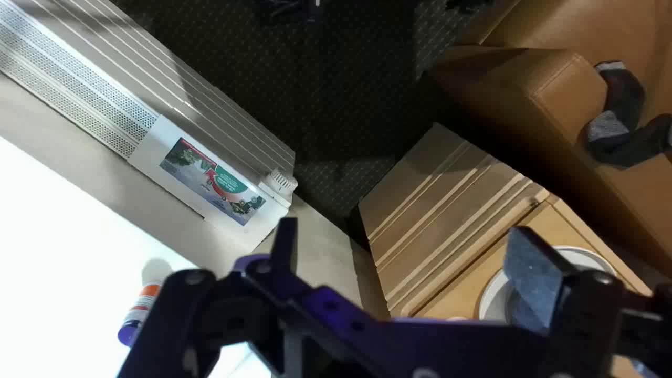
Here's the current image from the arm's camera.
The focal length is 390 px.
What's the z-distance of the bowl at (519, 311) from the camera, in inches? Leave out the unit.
28.4

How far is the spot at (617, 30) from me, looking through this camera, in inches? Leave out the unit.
32.0

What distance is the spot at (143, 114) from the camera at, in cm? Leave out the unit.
70.8

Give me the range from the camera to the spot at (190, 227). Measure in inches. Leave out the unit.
28.7

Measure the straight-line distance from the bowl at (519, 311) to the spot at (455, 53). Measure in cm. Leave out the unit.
69.3

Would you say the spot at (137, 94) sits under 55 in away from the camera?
yep

